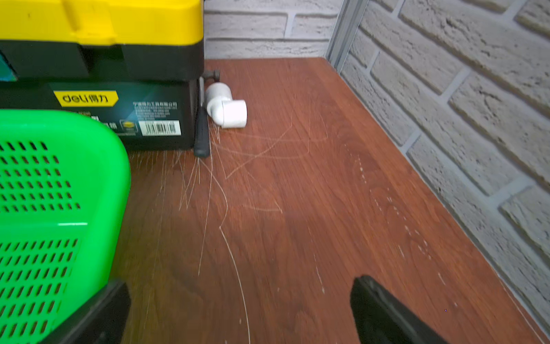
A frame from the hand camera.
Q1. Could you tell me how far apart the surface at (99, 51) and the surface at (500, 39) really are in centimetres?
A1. I'd say 40.1 cm.

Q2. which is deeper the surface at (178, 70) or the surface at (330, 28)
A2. My answer is the surface at (330, 28).

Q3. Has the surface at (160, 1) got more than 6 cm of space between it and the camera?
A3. Yes.

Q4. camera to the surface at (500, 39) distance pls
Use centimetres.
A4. The camera is 28.4 cm from the surface at (500, 39).

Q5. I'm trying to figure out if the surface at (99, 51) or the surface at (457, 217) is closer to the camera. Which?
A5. I'd say the surface at (99, 51).

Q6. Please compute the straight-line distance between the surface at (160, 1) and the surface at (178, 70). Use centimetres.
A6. 4.4 cm or so.

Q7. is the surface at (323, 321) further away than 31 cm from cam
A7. No.

